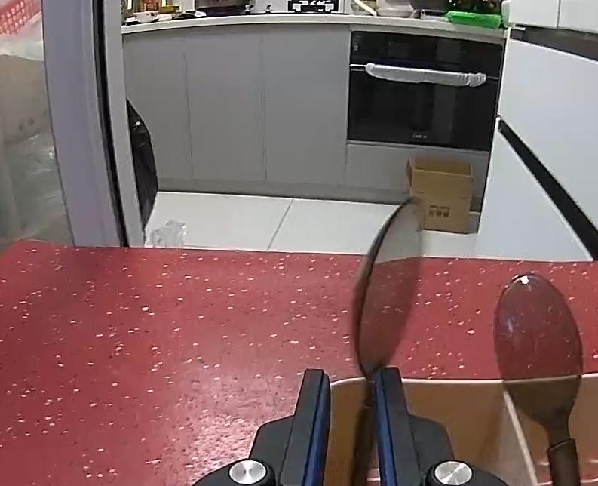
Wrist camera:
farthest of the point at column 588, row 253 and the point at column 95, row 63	The point at column 588, row 253.
